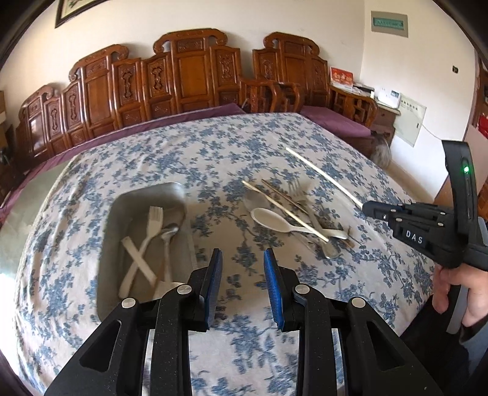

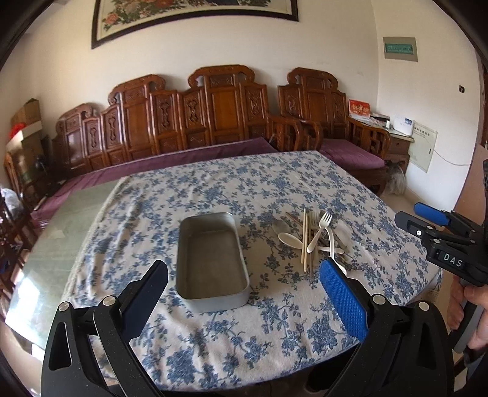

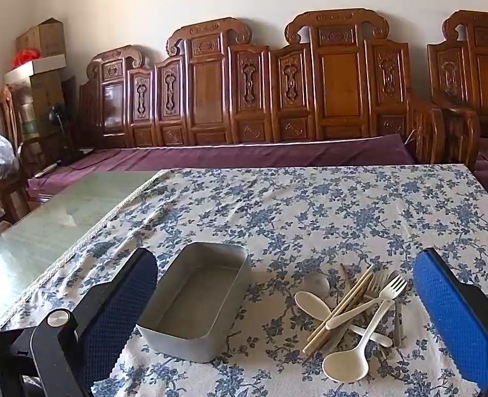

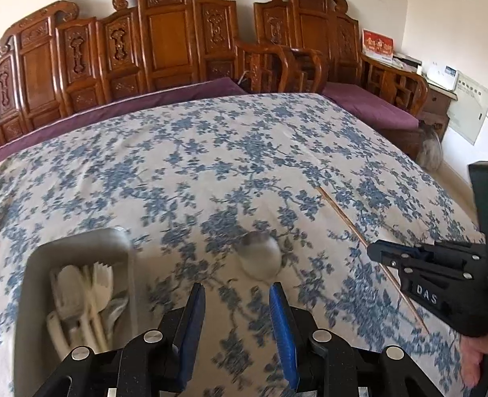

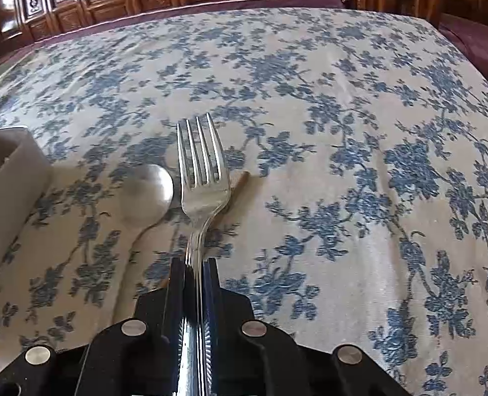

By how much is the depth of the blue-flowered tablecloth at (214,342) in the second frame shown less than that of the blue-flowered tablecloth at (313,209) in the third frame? 46.7 cm
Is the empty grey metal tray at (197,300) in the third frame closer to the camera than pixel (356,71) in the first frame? Yes
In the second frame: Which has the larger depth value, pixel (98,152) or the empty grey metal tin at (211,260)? Pixel (98,152)
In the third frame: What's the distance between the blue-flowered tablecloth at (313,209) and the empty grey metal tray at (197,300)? 34.8 cm
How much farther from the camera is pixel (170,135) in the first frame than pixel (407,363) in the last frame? 41.4 cm
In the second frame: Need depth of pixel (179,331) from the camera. 25.4 cm
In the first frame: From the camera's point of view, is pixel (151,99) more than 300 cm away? No
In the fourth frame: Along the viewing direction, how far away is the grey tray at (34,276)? 16.7 cm
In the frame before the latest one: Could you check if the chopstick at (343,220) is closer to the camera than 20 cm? No
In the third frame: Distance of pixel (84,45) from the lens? 186.9 cm
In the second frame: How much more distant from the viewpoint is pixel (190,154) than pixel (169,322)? 97.2 cm
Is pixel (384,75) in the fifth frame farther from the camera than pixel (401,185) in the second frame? No
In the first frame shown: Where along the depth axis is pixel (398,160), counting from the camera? 131.8 cm
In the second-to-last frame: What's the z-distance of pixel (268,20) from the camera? 108.6 cm
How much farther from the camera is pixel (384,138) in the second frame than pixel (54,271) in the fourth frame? 87.6 cm
